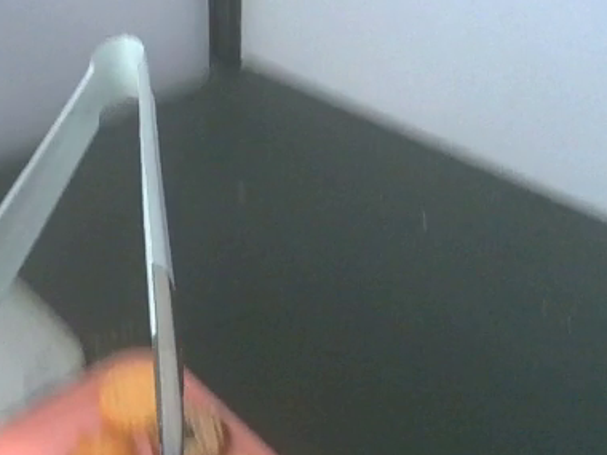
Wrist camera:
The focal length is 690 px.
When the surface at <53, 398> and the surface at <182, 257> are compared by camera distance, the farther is the surface at <182, 257>.
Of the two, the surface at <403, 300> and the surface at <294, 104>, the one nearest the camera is the surface at <403, 300>.
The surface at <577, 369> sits 47.6 centimeters from the camera.
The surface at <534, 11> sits 59.7 centimeters from the camera.
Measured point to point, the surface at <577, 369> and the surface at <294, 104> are 39.6 centimeters apart.
